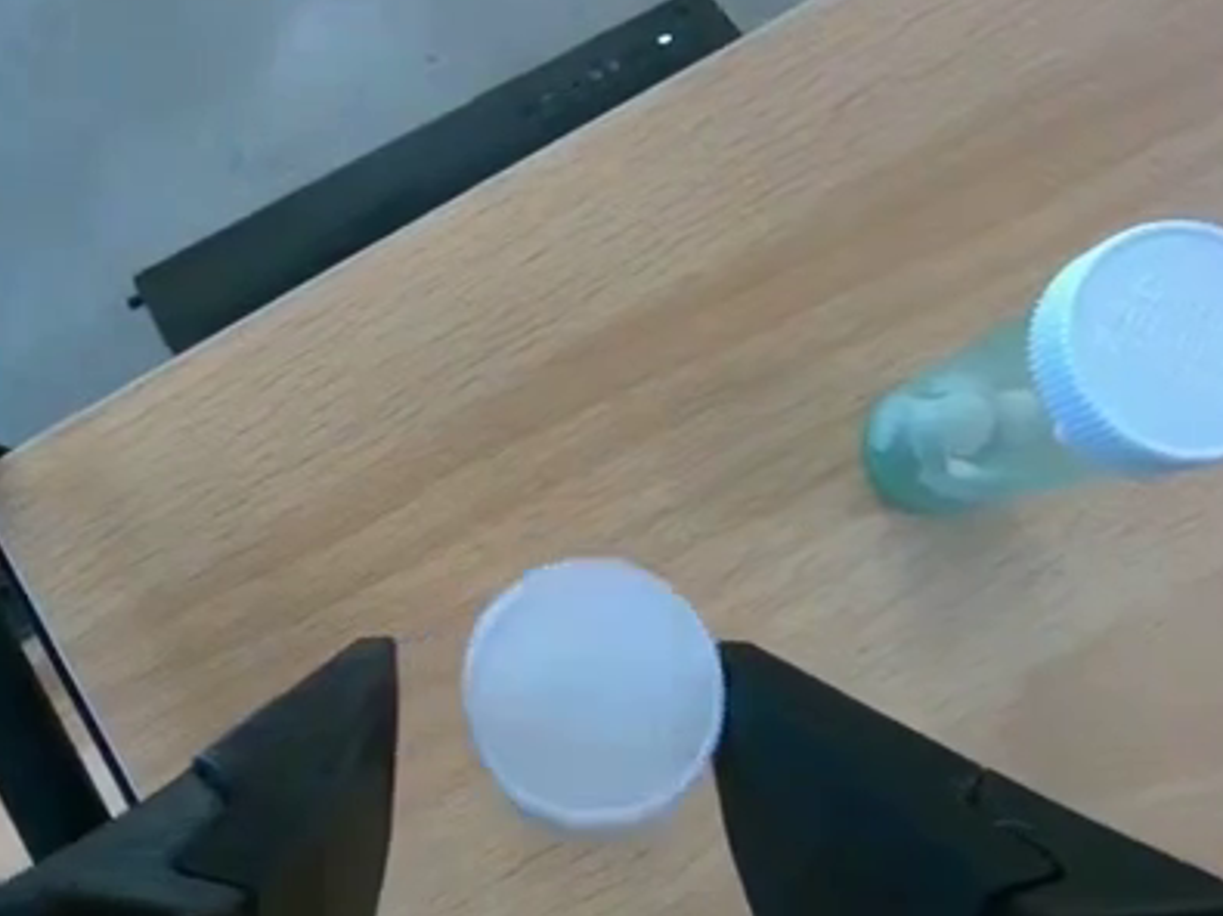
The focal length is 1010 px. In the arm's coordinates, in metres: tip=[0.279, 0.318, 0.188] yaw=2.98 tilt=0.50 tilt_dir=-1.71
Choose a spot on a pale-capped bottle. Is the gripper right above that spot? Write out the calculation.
Pale-capped bottle: pixel (592, 691)
Spot straight below the gripper: (572, 690)
Gap right in the image ≈ 0.001 m
Gap up in the image ≈ 0.000 m
Image right, in the arm's axes = (cos(yaw), sin(yaw)) = (cos(2.98), sin(2.98)) = (-0.987, 0.161)
Image up, in the arm's axes = (-sin(yaw), cos(yaw)) = (-0.161, -0.987)
Move = gap right * image right + gap up * image up = 0.001 * (-0.987, 0.161) + 0.000 * (-0.161, -0.987) = (-0.001, 0.000) m
Goal = tip + move = (0.279, 0.318) + (-0.001, 0.000) = (0.278, 0.318) m
Length of the move = sqrt((-0.001)^2 + 0.000^2) = 0.001 m
Lined up (within 0.02 m)? 0.001 < 0.02, so yes
